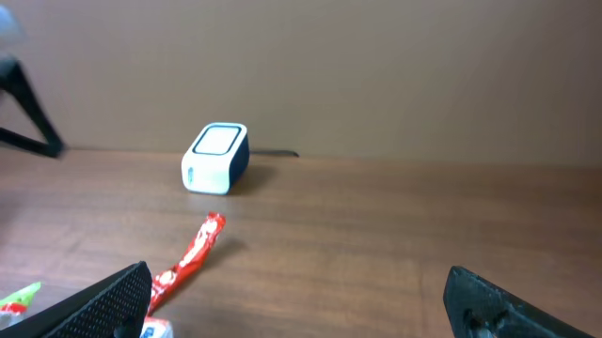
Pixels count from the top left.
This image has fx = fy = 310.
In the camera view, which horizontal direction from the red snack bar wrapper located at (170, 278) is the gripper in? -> right
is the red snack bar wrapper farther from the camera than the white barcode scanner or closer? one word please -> closer
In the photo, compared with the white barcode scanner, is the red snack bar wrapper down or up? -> down
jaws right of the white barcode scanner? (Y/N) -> Y
